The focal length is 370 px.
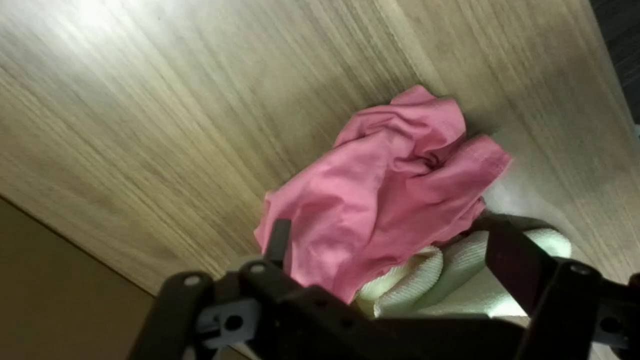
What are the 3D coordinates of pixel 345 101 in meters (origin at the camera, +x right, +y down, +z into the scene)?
(0.018, -0.058, 0.266)

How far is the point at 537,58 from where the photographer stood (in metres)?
0.26

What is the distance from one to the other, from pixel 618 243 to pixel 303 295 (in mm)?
367

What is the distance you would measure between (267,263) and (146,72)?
196 millimetres

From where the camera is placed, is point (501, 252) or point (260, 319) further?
point (501, 252)

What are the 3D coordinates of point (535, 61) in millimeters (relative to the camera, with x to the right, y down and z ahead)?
(153, -86, 262)

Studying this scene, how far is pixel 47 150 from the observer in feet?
0.88

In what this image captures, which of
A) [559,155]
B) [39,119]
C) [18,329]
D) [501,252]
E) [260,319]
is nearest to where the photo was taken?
[260,319]

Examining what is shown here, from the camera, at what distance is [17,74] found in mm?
246

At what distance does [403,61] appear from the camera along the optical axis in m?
0.26

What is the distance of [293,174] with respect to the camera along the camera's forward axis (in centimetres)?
28.8

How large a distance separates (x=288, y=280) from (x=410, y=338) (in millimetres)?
39

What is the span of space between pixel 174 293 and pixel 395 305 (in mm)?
194

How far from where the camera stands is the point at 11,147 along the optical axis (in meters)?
0.27

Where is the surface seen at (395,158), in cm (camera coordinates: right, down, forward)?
(5.4, -1.7, 27.0)

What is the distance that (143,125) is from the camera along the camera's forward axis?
266 millimetres

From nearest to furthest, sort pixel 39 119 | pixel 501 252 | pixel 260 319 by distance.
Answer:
pixel 260 319 < pixel 501 252 < pixel 39 119

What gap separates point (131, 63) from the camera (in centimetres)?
24.8

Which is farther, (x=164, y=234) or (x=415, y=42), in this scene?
(x=164, y=234)

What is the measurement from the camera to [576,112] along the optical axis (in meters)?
0.28

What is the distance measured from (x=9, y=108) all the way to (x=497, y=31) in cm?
34.2

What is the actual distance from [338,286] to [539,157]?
0.19 m
